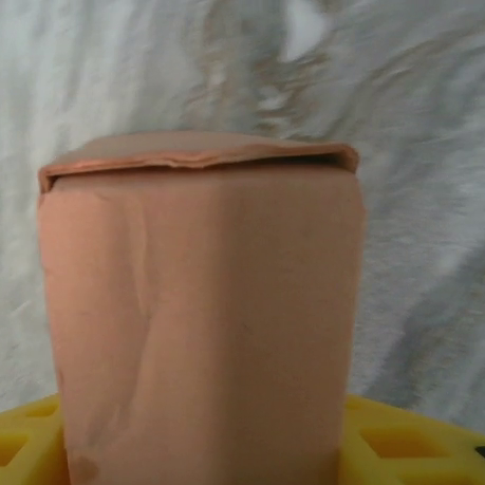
Which way should you move, and how far in each direction, so you point directly at the paper box at (x=201, y=252) in inches? 0.0 inches to the right, then 1.9 inches up
Camera distance of the paper box at (x=201, y=252) in inches? 2.1 inches
